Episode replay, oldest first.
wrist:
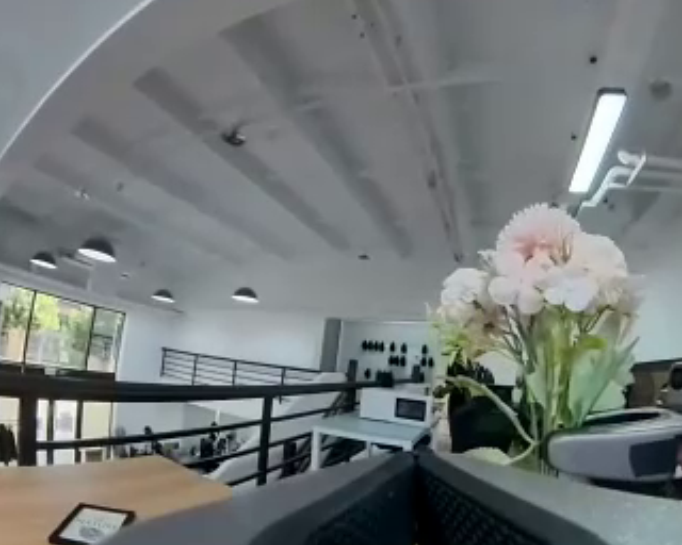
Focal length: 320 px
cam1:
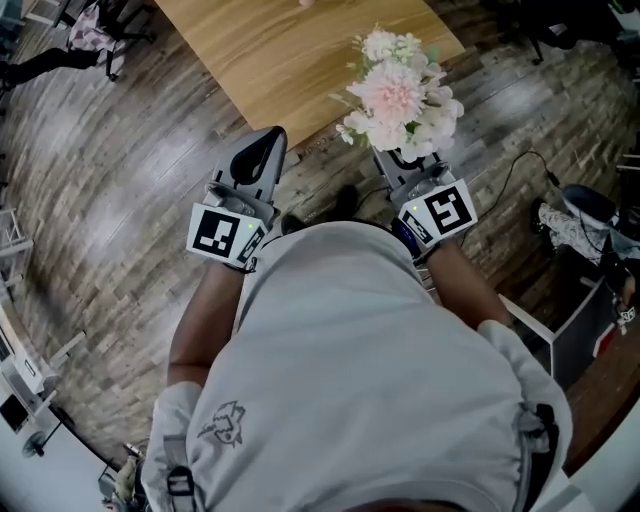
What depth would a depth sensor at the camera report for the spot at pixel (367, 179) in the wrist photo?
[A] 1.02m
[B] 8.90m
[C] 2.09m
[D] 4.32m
[D]
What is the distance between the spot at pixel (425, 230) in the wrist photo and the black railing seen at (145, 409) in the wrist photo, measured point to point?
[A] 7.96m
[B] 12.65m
[A]
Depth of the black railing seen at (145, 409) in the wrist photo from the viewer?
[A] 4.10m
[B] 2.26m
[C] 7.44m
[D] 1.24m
[C]
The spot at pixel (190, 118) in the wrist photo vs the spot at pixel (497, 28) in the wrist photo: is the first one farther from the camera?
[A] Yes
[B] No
[A]
